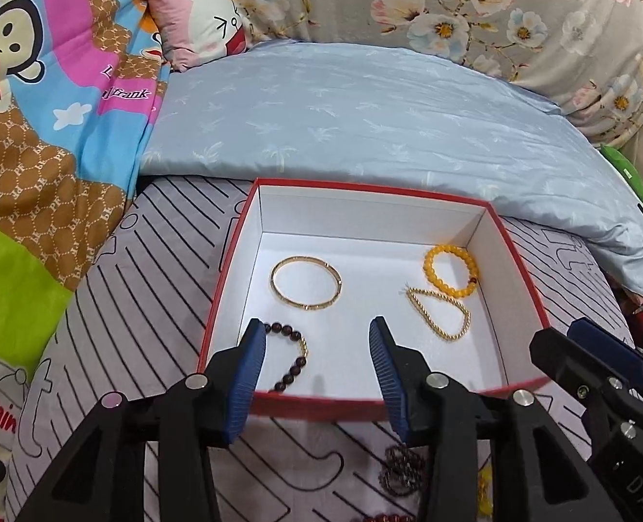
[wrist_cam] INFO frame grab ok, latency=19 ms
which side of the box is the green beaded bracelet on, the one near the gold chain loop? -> The beaded bracelet near the gold chain loop is yellow, not green, and it's on the right side of the box.
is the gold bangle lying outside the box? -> No, it's inside
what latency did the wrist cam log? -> 19 ms
depth of the pale blue quilt at [363, 112]
Roughly is fine. Write numbers in words. -> four hundred forty-nine millimetres
What's the distance to point [556, 355] from the camera position? Roughly is fine. Write numbers in words. -> ninety-two millimetres
What's the camera depth reading for the striped bed sheet at [161, 261]? Roughly is fine. Write numbers in words. -> two hundred fifty-eight millimetres
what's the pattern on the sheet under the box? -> It has dark lines on a greyish background, some of them curving into loops.
From where this photo was taken, how far away is the red-edged box at [516, 266]? Roughly is fine. Write numbers in words. -> two hundred thirteen millimetres
